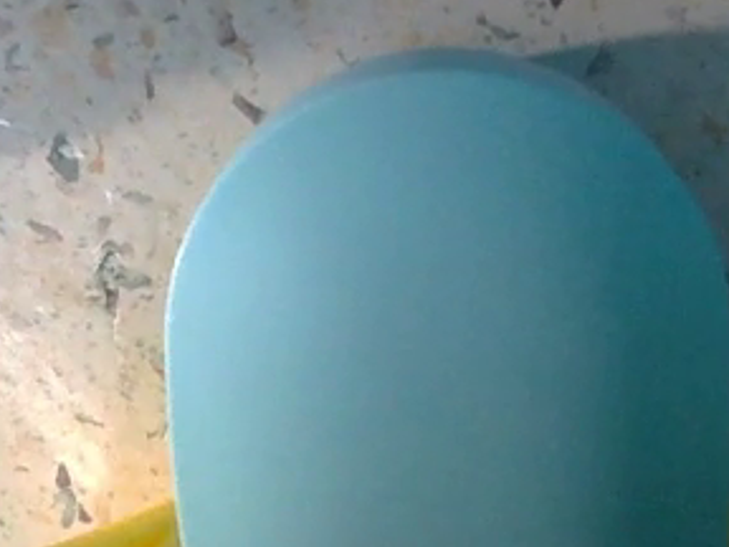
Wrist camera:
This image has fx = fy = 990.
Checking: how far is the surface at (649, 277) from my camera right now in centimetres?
~6.7 centimeters
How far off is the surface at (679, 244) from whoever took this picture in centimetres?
~6.7 centimeters
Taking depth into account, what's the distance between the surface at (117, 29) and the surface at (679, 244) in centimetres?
~5.2 centimeters
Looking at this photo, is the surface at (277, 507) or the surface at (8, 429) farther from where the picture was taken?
The surface at (8, 429)
